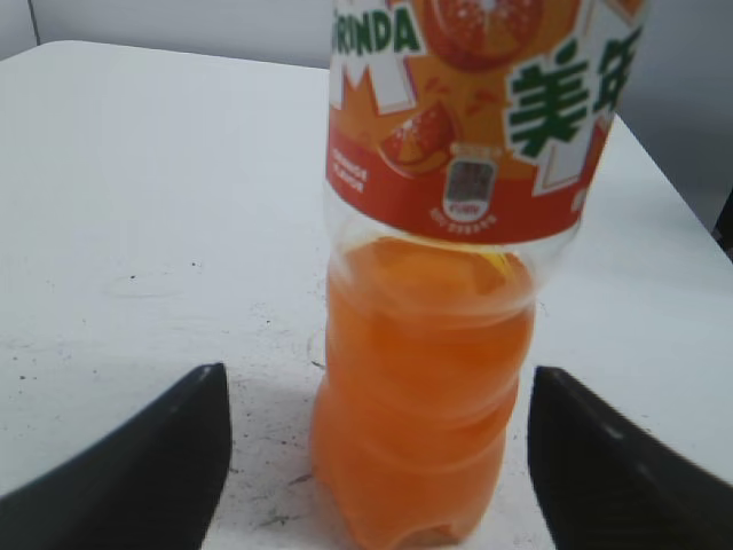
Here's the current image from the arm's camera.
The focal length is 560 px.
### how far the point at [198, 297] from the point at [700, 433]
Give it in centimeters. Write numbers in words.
twenty-two centimetres

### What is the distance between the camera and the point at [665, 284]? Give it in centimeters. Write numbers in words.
thirty-one centimetres

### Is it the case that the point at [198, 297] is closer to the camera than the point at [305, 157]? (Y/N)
Y

